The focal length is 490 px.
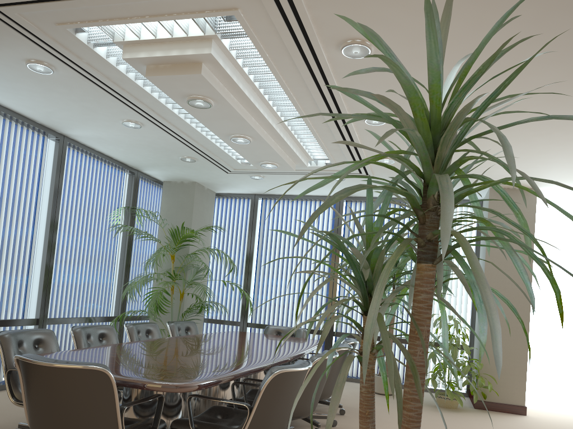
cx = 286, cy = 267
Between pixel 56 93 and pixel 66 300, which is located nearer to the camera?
pixel 56 93

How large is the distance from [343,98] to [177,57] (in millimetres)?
1457

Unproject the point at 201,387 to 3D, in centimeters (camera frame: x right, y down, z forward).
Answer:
(-51, 73, 297)

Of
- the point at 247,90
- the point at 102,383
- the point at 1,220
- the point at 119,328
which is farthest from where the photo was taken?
the point at 119,328

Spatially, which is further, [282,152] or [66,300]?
[66,300]

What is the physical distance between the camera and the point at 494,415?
250 inches

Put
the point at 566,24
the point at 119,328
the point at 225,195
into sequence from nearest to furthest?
1. the point at 566,24
2. the point at 119,328
3. the point at 225,195

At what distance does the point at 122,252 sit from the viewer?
751 cm

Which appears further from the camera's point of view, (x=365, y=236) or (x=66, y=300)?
(x=66, y=300)

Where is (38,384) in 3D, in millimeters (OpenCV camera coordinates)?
(-1346, 641, 2682)

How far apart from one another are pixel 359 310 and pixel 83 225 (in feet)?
14.5

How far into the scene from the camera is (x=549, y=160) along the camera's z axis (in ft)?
17.8

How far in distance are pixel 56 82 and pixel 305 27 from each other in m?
2.55

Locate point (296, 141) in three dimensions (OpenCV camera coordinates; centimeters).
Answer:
(12, -141, 552)

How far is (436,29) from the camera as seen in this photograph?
998mm

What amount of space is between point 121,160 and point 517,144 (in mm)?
5157

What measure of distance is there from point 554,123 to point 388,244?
401 centimetres

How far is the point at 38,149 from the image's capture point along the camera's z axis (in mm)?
5817

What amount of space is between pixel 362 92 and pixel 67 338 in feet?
20.9

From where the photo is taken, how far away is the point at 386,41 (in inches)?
129

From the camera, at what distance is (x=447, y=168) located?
1.12m

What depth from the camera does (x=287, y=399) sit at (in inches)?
126

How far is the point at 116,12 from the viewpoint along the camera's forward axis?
3.19 metres
